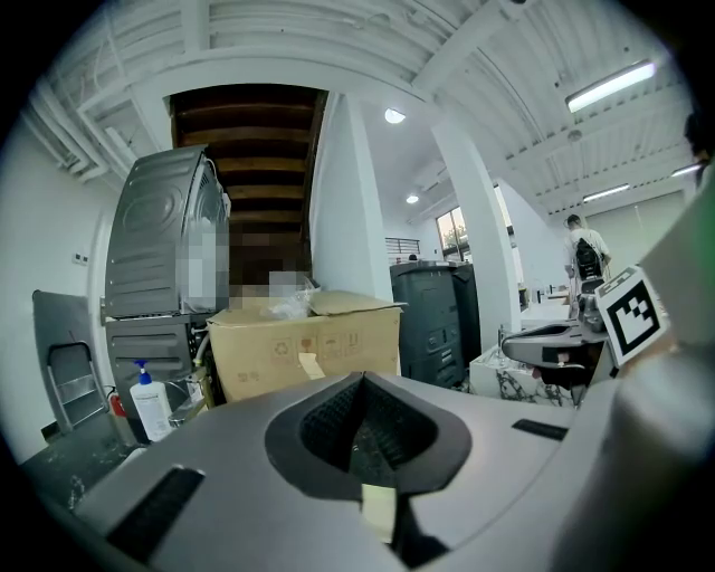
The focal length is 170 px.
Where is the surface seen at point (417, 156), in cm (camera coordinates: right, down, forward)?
(135.9, -304.5, 325.1)

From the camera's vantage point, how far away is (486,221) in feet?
3.085

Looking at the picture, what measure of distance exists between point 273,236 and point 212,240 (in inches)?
52.52

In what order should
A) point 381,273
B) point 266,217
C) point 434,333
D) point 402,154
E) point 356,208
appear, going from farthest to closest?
point 402,154 → point 266,217 → point 434,333 → point 356,208 → point 381,273

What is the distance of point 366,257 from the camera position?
30.63 inches

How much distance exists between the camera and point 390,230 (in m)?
5.254

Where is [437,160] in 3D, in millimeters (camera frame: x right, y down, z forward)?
(1923, -3122, 3351)

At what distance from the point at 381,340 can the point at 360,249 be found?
0.502m

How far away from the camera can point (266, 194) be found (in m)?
1.446

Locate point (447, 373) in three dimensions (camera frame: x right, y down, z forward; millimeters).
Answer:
(579, 568, 962)

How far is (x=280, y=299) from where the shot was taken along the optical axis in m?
0.488

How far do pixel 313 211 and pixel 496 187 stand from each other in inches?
223.48

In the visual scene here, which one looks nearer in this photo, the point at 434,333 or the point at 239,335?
the point at 239,335

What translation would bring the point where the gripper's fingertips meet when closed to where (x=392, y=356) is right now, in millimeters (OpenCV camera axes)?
(99, 169, 399)

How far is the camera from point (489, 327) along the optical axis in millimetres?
986

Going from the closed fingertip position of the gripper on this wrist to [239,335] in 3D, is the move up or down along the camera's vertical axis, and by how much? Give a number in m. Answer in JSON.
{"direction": "down", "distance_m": 0.060}

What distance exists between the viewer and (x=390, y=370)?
507 mm

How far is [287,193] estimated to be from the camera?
152.7cm

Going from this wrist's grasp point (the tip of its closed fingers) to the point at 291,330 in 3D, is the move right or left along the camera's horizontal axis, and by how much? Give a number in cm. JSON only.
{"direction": "left", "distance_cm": 16.9}

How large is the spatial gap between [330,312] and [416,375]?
0.794m

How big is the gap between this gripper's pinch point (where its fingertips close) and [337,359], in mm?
347

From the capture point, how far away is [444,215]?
513.8cm

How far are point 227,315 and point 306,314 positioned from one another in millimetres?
253

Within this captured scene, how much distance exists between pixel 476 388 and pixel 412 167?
4.653 metres

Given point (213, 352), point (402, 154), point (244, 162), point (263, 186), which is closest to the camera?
point (213, 352)

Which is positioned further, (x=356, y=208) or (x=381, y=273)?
(x=356, y=208)

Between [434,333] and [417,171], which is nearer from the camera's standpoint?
[434,333]
